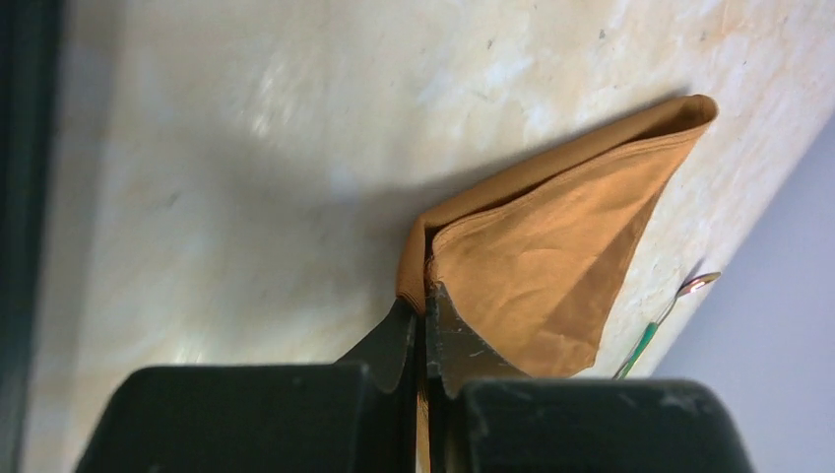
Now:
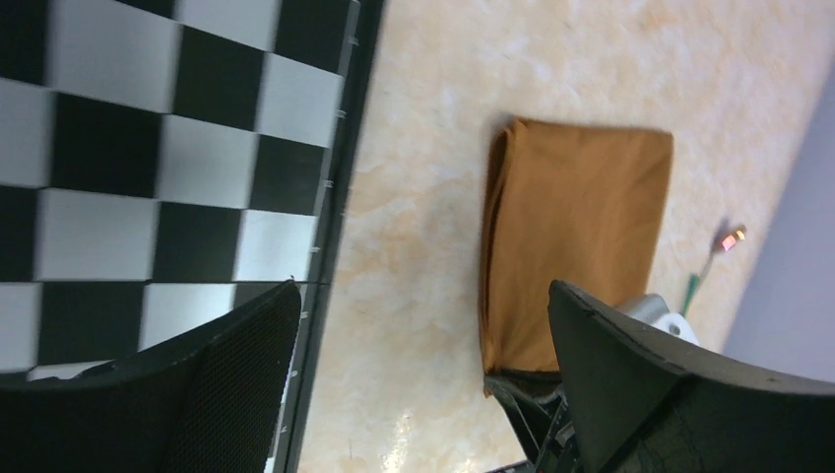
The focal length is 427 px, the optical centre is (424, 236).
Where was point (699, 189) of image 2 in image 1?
[689, 237]
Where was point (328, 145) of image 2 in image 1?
out of view
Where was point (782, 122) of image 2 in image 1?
[788, 151]
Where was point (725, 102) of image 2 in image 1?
[750, 136]
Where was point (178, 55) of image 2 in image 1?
out of view
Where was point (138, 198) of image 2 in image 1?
out of view
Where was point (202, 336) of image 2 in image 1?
on the gripper
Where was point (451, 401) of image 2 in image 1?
out of view
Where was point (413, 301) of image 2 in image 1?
out of view
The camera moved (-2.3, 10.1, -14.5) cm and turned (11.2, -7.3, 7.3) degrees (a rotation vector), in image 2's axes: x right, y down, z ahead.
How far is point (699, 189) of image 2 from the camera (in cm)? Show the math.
Same point in image 1: (689, 237)
Lens distortion: small
Without the rotation = (689, 237) rotated by (-11.2, 7.3, -7.3) degrees = (779, 284)
Parallax in y = 284 - 189 = 95 px
Pixels from centre = 284 - 236 = 48 px
Depth = (focal length × move down - pixels from centre × move ahead) / parallax = (427 × 10.1 - 48 × (-14.5)) / 95 = (4312.7 - (-696)) / 95 = 5008.7 / 95 = 52.7 cm
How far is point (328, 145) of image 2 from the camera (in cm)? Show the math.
Same point in image 1: out of view, so can't triangulate
Estimated depth ≈ 21.3 cm
